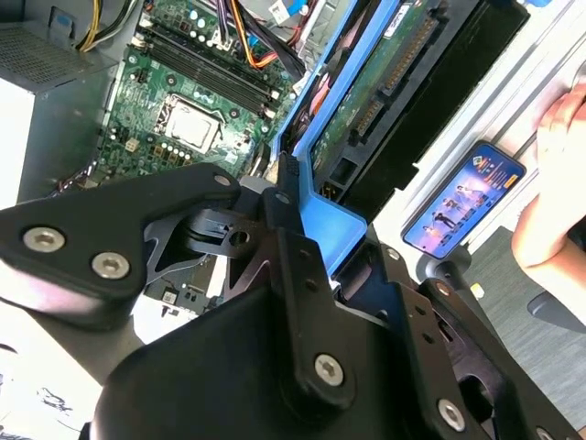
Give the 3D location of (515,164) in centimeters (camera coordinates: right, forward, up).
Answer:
(27.9, 44.7, 6.6)

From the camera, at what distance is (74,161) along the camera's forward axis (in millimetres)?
398

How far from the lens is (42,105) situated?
281mm

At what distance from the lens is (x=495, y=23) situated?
100 mm

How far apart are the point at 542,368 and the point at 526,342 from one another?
266 millimetres

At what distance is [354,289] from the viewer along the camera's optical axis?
0.413 feet

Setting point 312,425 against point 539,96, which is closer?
point 312,425

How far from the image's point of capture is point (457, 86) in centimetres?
10.8

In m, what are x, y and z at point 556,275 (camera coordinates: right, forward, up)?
(0.434, 0.588, -0.095)

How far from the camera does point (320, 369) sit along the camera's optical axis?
0.208ft

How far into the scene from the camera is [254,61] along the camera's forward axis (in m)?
0.35

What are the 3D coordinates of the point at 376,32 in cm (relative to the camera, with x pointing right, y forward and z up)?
(3.1, 13.3, 6.8)

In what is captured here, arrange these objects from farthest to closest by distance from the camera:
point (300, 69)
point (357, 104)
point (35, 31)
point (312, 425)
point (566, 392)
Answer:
point (566, 392)
point (35, 31)
point (300, 69)
point (357, 104)
point (312, 425)

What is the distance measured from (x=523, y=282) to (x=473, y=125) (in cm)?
150.0

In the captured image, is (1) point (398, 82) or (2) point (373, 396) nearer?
(2) point (373, 396)

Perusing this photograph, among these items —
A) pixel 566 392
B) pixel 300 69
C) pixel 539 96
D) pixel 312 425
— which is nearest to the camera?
pixel 312 425

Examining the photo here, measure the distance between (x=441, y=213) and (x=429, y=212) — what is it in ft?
0.05

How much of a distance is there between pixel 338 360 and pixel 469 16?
98 mm

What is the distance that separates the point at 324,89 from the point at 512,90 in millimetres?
338

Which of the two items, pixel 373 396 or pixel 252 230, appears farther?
pixel 252 230

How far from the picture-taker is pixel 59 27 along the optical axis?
1.229 feet

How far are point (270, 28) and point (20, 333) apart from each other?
33.3 centimetres

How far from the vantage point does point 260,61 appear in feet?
1.16
